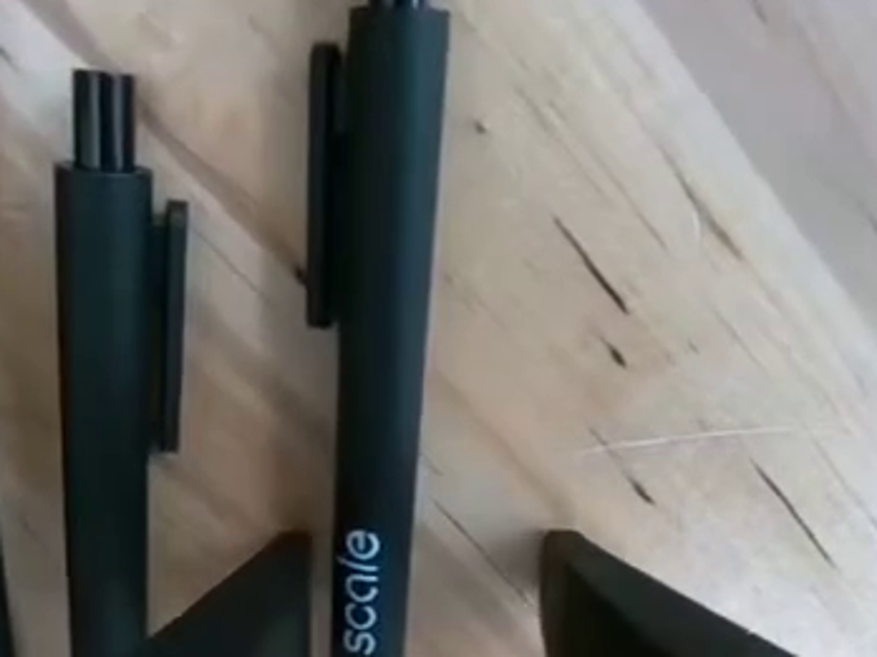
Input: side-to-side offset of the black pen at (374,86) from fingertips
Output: left: 0.9 centimeters
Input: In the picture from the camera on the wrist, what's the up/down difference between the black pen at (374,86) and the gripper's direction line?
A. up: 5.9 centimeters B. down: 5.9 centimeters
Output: A
